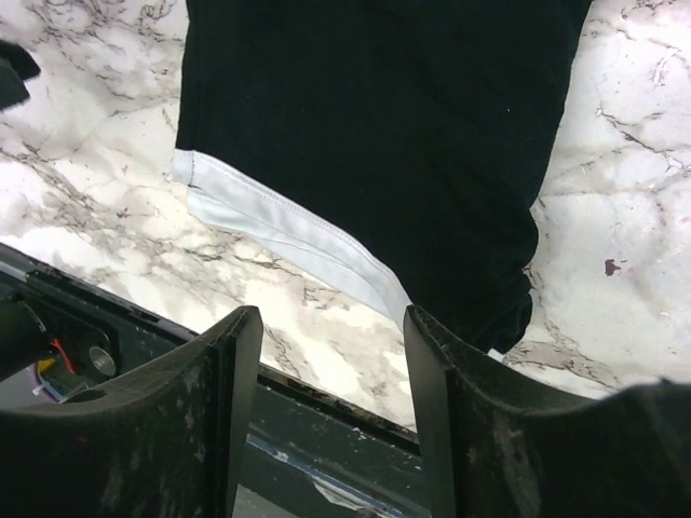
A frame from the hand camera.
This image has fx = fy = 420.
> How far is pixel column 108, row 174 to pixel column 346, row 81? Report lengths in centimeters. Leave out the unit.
19
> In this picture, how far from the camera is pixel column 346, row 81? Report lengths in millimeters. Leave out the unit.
177
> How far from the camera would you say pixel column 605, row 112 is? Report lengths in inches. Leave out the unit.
6
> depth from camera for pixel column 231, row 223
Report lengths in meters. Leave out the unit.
0.23
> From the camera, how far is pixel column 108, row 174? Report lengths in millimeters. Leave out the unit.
279
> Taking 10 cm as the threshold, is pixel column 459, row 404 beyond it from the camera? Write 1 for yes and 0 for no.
0
